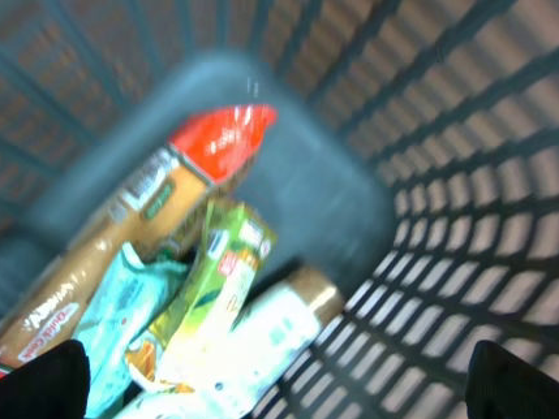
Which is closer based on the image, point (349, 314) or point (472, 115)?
point (472, 115)

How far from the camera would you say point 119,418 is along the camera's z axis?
0.297 meters

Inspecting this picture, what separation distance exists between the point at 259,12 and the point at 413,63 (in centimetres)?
11.6

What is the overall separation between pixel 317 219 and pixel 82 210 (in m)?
0.189

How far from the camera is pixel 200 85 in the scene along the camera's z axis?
13.74 inches

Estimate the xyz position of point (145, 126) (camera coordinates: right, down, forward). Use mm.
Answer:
(-107, -66, 334)

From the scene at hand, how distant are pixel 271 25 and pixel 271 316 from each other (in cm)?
20.7

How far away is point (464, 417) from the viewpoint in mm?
186

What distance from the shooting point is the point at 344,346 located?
29.9 centimetres

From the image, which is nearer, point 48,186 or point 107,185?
point 48,186

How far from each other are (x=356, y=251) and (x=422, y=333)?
0.124 meters

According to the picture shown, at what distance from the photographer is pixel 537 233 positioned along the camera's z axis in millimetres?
224

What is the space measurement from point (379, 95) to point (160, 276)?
0.632 feet

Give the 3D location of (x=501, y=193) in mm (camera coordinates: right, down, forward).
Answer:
(129, -9, 248)

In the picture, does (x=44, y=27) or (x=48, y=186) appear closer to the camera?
(x=44, y=27)

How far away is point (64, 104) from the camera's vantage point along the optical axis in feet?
0.785

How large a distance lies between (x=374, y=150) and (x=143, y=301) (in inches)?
7.98

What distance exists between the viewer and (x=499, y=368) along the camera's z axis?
0.265ft

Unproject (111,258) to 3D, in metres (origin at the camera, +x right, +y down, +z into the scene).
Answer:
(-0.114, 0.033, 0.283)

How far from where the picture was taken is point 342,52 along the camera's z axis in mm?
266

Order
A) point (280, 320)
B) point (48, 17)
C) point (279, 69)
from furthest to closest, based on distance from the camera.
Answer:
point (279, 69)
point (280, 320)
point (48, 17)

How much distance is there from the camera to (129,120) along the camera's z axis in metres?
0.324

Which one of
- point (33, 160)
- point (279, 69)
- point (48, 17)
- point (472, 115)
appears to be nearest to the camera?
point (48, 17)
